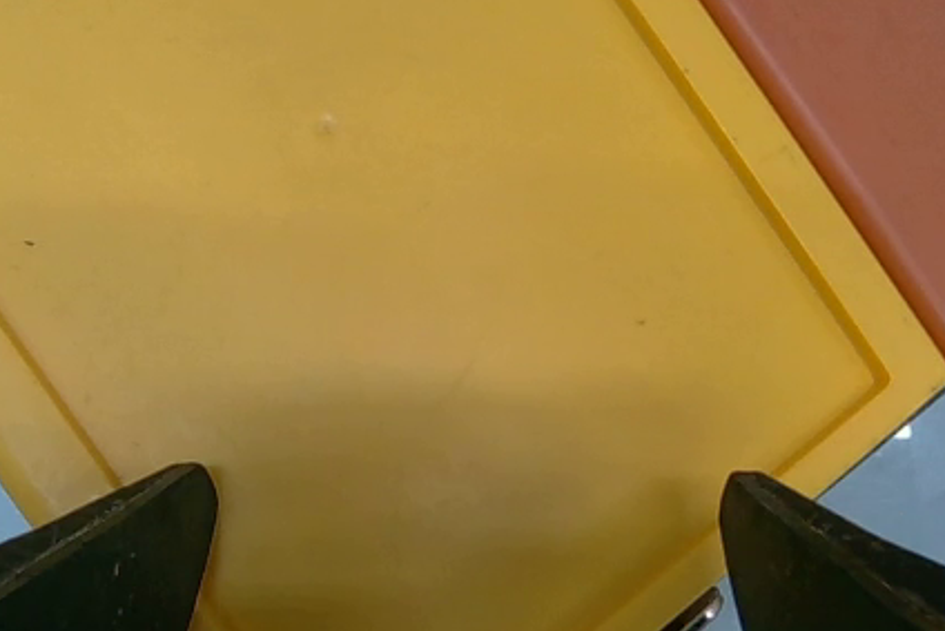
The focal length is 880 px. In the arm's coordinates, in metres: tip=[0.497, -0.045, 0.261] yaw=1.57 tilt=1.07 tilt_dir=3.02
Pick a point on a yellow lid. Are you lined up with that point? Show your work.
Yellow lid: pixel (351, 172)
Where the gripper would land if lowered straight down: (454, 488)
Offset right in the image ~ -0.021 m
Offset up in the image ~ 0.059 m
Image right, in the arm's axes = (cos(yaw), sin(yaw)) = (cos(1.57), sin(1.57)) = (0.001, 1.000)
Image up, in the arm's axes = (-sin(yaw), cos(yaw)) = (-1.000, 0.001)
Move = offset right * image right + offset up * image up = -0.021 * (0.001, 1.000) + 0.059 * (-1.000, 0.001) = (-0.059, -0.021) m
Target = tip + move = (0.497, -0.045) + (-0.059, -0.021) = (0.438, -0.066) m
Distance to move = sqrt((-0.059)**2 + (-0.021)**2) = 0.063 m
Lined up (within 0.02 m)? 0.063 >= 0.02, so no
